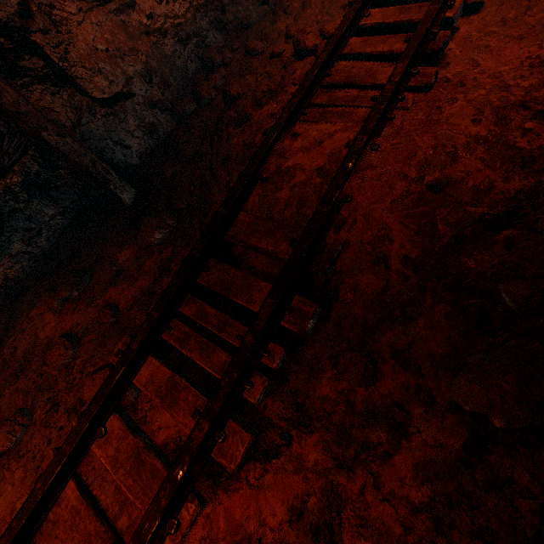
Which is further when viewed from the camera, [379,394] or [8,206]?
[8,206]

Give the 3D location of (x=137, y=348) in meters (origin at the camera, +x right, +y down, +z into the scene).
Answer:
(-0.87, 0.49, 1.75)

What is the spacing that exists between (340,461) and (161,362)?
1.19 m

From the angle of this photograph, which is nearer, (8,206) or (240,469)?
(240,469)

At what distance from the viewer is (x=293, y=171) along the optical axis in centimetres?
203

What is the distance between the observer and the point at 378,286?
1.66 m

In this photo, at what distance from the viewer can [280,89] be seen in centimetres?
261

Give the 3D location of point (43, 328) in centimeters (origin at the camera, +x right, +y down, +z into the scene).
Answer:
(-205, 51, 244)

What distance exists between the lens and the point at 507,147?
1648mm

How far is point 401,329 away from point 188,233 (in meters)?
1.92

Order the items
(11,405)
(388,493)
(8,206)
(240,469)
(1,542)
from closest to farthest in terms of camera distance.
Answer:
(388,493) → (240,469) → (1,542) → (11,405) → (8,206)

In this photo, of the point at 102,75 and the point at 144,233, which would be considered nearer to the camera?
the point at 144,233

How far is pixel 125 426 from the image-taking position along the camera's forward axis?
1.66 m

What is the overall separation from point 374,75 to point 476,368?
2.25m

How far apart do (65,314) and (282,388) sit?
217cm

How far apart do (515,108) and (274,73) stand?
85.6 inches

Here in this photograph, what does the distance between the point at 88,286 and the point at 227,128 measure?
2089mm

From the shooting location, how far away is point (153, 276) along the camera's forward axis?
7.93ft

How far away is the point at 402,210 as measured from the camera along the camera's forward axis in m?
1.65

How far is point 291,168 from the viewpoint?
205cm

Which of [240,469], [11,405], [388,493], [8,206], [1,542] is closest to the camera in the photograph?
[388,493]

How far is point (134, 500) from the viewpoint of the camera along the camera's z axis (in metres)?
1.46

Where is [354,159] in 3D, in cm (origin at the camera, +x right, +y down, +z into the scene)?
(54, -75, 180)
